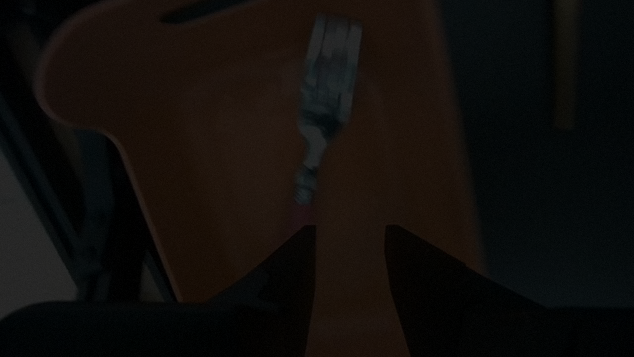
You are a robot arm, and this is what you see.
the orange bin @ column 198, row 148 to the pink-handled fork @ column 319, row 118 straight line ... 0.08 m.
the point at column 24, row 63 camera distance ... 0.19 m.
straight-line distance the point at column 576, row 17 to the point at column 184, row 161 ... 0.22 m.
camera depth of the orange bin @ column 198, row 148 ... 0.19 m.
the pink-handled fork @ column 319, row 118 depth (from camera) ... 0.17 m.
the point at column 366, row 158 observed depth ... 0.19 m.
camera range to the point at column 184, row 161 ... 0.18 m.
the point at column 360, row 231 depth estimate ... 0.20 m.
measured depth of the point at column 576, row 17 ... 0.16 m.
